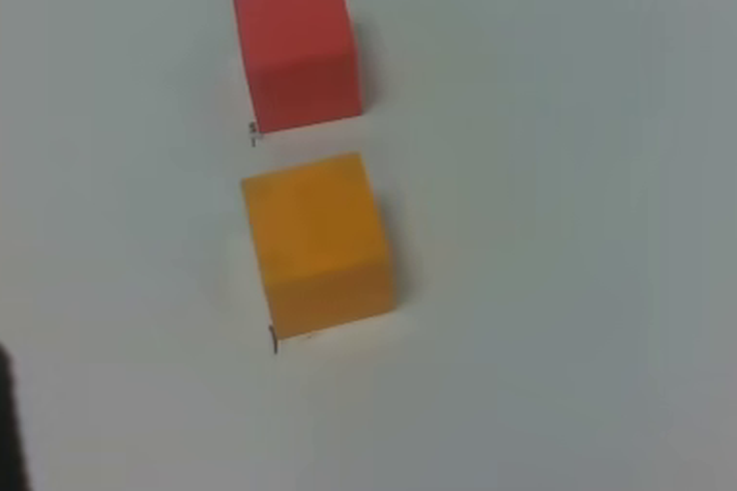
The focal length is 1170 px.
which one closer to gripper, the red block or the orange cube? Nearer: the orange cube
